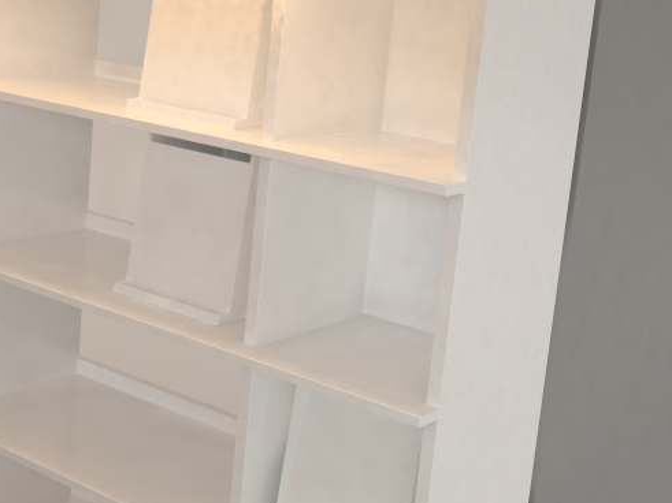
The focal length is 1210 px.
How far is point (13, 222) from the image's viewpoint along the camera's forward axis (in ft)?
7.95

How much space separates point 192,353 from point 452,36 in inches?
136

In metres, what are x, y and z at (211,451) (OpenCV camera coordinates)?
(-0.24, 0.38, 2.33)

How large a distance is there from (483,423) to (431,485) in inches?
5.9

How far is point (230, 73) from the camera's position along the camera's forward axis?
1.97 m

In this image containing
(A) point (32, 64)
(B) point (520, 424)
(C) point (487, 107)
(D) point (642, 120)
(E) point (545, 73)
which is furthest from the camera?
(A) point (32, 64)

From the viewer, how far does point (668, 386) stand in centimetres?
255

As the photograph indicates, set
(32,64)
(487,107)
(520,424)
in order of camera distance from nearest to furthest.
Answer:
(487,107)
(520,424)
(32,64)

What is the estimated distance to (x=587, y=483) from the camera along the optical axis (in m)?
2.28

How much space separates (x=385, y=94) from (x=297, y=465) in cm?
64

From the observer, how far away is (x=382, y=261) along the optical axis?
2133 millimetres

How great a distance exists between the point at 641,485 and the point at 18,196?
1.40m

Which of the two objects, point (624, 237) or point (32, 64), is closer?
point (624, 237)

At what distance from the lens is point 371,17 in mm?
1995

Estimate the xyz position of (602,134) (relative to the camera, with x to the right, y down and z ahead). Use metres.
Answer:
(0.44, -0.19, 2.00)

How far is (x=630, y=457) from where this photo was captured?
2.44 m

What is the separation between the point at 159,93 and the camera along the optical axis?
2056 mm

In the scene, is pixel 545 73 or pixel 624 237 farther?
pixel 624 237

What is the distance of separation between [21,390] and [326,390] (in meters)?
0.99

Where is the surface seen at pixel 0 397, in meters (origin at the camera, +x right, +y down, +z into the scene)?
(-0.69, 0.30, 2.49)

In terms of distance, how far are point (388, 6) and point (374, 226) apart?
1.26 ft

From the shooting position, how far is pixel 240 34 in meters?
1.95
